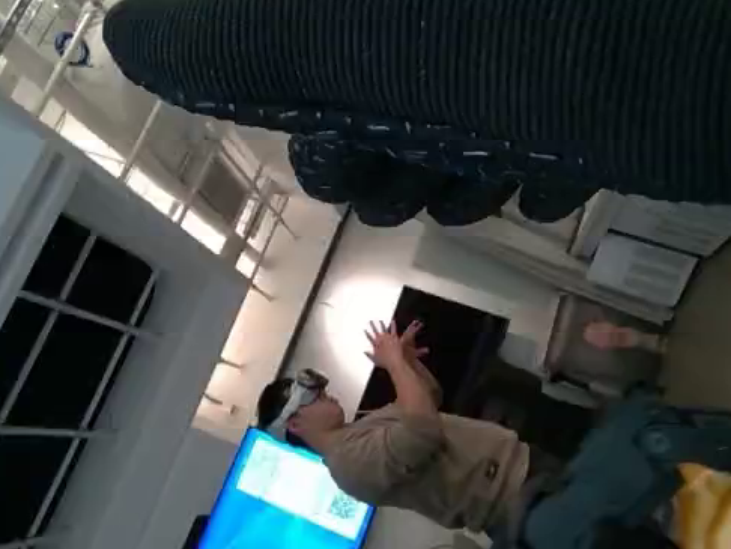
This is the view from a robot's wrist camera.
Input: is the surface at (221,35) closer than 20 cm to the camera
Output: yes
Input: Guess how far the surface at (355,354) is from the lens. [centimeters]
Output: 363.8 cm
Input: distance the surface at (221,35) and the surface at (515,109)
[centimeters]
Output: 4.6 cm
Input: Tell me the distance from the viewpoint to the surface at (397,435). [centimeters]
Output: 131.8 cm
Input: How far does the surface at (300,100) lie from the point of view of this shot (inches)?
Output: 3.8 in
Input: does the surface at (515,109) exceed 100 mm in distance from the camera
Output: no
